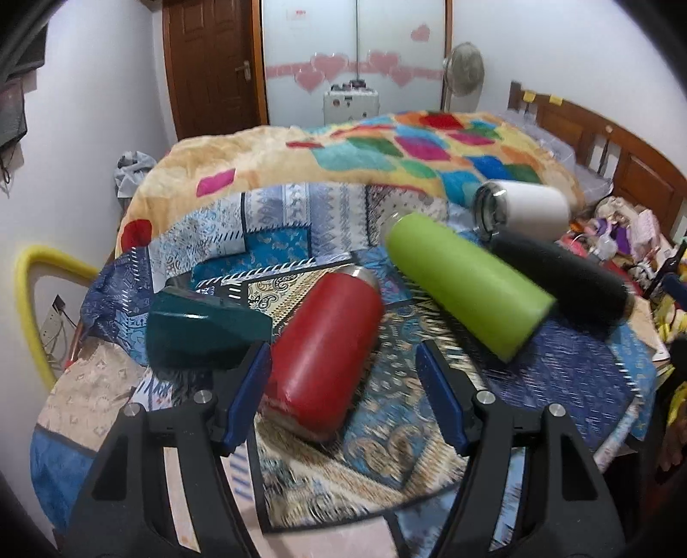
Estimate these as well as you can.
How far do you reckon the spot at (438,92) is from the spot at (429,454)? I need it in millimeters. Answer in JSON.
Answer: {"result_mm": 2470}
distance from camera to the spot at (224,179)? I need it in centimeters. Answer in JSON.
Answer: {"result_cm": 47.3}
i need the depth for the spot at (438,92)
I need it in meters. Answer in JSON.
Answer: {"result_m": 1.762}
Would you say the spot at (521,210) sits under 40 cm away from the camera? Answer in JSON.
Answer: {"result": true}
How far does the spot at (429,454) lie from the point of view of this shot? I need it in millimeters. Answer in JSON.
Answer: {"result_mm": 140}
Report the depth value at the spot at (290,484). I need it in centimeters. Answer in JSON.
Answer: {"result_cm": 12.8}
